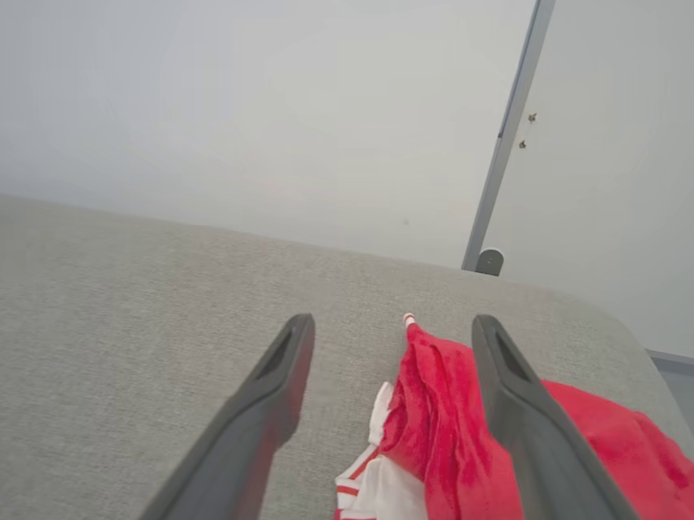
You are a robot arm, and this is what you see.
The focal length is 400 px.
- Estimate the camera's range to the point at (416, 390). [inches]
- Maybe 10.1 in.
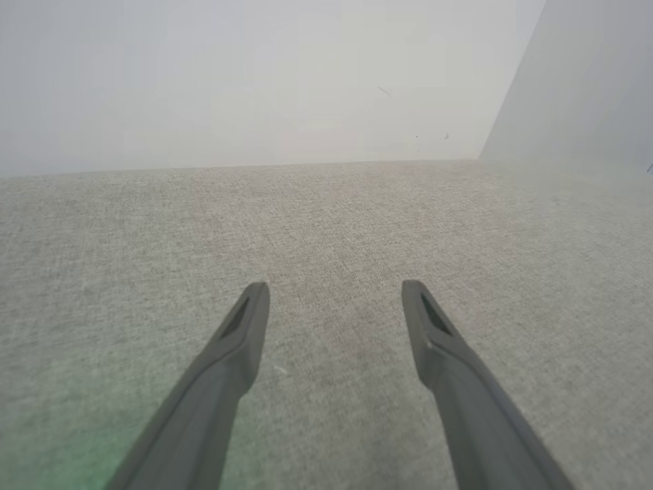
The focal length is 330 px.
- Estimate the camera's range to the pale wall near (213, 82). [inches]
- Maybe 14.5 in.
